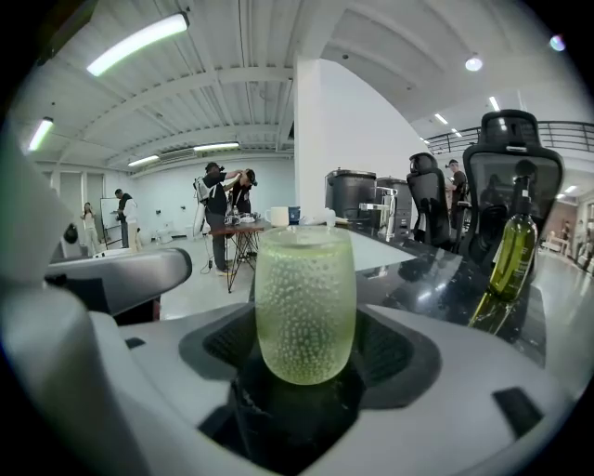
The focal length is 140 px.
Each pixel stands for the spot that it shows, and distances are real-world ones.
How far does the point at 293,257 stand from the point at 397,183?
7.372 feet

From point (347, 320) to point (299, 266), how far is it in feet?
0.153

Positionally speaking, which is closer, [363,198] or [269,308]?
[269,308]

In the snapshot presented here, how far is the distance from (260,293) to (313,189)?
1.269m

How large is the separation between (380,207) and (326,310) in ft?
1.745

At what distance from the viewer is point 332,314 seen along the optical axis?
69 mm

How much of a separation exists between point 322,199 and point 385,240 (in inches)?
35.30

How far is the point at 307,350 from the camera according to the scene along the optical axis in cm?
6.8

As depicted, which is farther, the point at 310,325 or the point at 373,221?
the point at 373,221

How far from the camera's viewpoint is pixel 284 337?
0.228ft

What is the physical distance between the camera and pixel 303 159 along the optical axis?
117.0 centimetres

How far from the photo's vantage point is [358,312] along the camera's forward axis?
0.264 feet

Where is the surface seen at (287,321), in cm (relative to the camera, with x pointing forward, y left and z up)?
(6.8, 0.7, -4.5)

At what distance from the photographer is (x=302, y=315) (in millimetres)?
67

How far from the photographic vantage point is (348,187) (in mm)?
1489

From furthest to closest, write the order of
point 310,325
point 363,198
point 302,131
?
point 363,198 → point 302,131 → point 310,325

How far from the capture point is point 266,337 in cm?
7.5

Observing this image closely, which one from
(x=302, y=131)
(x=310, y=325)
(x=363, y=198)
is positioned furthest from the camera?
(x=363, y=198)

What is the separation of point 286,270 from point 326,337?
47 mm

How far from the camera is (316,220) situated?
698 mm

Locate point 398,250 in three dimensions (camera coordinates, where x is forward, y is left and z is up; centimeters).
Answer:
(40.5, -32.4, -4.6)

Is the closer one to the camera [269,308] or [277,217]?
[269,308]

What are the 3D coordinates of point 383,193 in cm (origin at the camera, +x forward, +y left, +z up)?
(48.0, -32.1, 16.3)
